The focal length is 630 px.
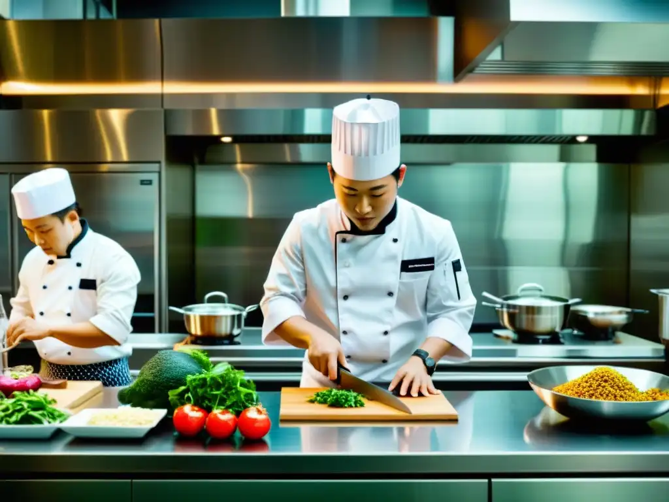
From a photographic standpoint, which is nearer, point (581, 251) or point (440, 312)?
point (440, 312)

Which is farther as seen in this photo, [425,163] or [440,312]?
[425,163]

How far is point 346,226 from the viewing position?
2033 mm

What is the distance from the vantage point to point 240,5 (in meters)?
4.04

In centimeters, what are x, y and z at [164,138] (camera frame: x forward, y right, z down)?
(359, -96, -63)

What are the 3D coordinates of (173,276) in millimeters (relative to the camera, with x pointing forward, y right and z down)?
(3783, -960, 154)

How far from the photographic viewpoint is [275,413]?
1688 mm

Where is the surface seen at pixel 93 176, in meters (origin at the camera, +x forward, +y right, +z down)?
(3.60, -1.37, -0.42)

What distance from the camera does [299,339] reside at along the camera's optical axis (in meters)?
1.88

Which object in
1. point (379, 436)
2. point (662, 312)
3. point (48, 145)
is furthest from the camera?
point (48, 145)

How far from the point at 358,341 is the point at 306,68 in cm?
215

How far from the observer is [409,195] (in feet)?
13.5

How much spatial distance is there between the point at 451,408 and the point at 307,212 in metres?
0.81

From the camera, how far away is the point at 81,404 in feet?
5.81

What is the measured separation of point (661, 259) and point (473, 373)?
4.88ft

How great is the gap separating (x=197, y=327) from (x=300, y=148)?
1.34 m

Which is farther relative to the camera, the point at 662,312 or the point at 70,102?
the point at 70,102

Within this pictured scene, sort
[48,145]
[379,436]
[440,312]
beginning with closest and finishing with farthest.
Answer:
[379,436] < [440,312] < [48,145]

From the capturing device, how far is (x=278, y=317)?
6.36ft

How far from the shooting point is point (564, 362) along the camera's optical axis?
122 inches

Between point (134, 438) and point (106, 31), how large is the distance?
116 inches

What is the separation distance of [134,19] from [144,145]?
31.6 inches

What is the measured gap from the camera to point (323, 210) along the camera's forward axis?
6.84 feet
